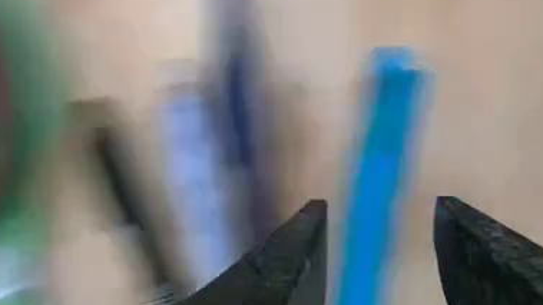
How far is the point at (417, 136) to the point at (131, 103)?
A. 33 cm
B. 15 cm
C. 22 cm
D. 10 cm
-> D
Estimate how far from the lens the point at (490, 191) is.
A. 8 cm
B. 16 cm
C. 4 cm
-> B
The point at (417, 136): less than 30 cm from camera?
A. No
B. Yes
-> B
